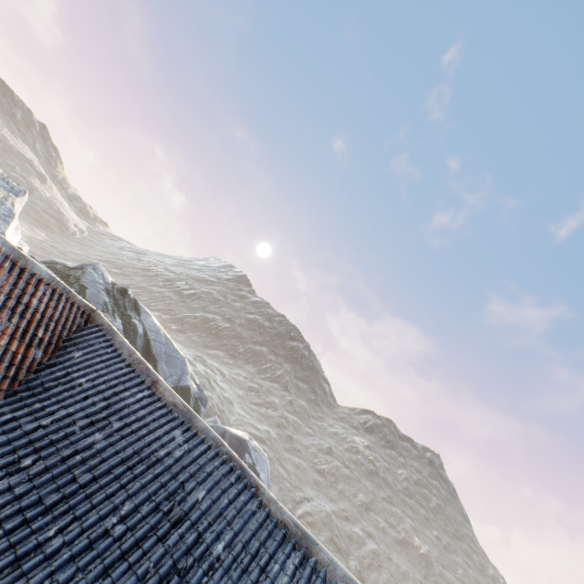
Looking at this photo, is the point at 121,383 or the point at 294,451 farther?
the point at 294,451

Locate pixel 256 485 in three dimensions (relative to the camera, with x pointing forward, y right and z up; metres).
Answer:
(5.02, -0.60, -3.33)

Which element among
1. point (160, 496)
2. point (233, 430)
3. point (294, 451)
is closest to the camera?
point (160, 496)

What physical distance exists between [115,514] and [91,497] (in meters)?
0.43

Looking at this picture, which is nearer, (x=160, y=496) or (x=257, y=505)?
(x=160, y=496)

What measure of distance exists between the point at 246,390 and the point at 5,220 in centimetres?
5994

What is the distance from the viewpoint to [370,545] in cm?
4497

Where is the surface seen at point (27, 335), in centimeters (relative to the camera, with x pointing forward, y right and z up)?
(545, -493, -81)

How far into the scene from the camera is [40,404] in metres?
5.03

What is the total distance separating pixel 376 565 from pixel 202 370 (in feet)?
126

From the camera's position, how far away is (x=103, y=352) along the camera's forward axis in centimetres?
639

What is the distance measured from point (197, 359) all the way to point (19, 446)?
5723 cm

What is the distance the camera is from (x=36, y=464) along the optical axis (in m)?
4.30

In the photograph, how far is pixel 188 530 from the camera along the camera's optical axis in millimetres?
4207

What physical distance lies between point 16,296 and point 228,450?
484 cm

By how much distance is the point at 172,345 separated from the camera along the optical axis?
23.2 m

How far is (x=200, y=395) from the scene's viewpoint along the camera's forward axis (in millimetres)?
24250

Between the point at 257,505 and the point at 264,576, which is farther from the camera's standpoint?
the point at 257,505

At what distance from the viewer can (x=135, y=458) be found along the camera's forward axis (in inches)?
189

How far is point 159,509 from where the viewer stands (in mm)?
4320

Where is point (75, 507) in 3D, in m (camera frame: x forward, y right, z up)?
(4.02, -2.98, -2.97)

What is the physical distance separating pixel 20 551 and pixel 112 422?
6.19ft

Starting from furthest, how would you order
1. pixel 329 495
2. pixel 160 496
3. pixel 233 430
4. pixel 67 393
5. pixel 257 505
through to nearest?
1. pixel 329 495
2. pixel 233 430
3. pixel 67 393
4. pixel 257 505
5. pixel 160 496
